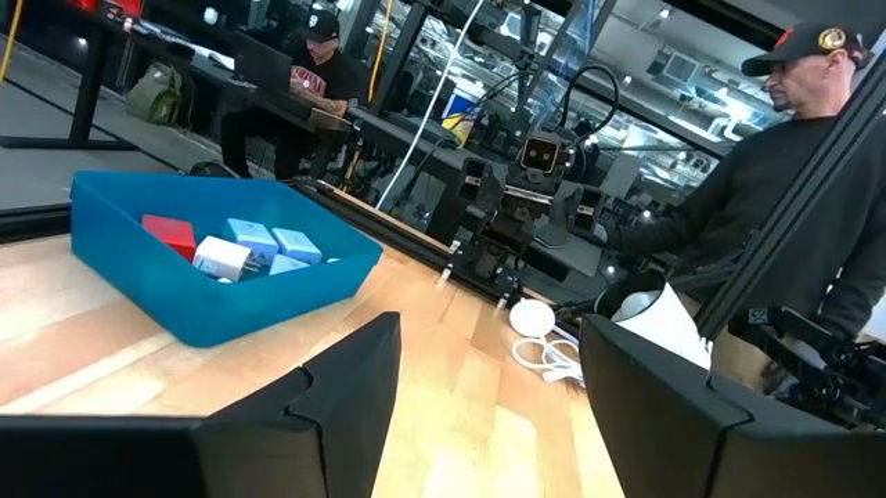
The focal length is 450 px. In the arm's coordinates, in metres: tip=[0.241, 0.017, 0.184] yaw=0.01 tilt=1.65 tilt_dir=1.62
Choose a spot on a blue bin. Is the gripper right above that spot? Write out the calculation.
Blue bin: at (211, 311)
Spot straight below the gripper: below the picture
Offset right in the picture ≈ -0.130 m
Offset up in the picture ≈ 0.210 m
Picture right, in the arm's axes = (cos(yaw), sin(yaw)) = (cos(0.01), sin(0.01)) = (1.000, 0.010)
Picture up, in the arm's axes = (-sin(yaw), cos(yaw)) = (-0.010, 1.000)
Move = offset right × picture right + offset up × picture up = -0.130 × (1.000, 0.010) + 0.210 × (-0.010, 1.000) = (-0.132, 0.209) m
Goal = tip + move = (0.241, 0.017) + (-0.132, 0.209) = (0.109, 0.226) m
Length of the move = √((-0.132)² + 0.209²) = 0.247 m
Lined up (within 0.02 m)? 0.247 ≥ 0.02, so no
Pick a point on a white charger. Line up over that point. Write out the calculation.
White charger: at (219, 256)
Spot straight below the gripper: below the picture
Offset right in the picture ≈ -0.175 m
Offset up in the picture ≈ 0.314 m
Picture right, in the arm's axes = (cos(yaw), sin(yaw)) = (cos(0.01), sin(0.01)) = (1.000, 0.010)
Picture up, in the arm's axes = (-sin(yaw), cos(yaw)) = (-0.010, 1.000)
Move = offset right × picture right + offset up × picture up = -0.175 × (1.000, 0.010) + 0.314 × (-0.010, 1.000) = (-0.178, 0.312) m
Goal = tip + move = (0.241, 0.017) + (-0.178, 0.312) = (0.063, 0.329) m
Length of the move = √((-0.178)² + 0.312²) = 0.359 m
Already lined up (within 0.02 m)? 0.359 ≥ 0.02, so no
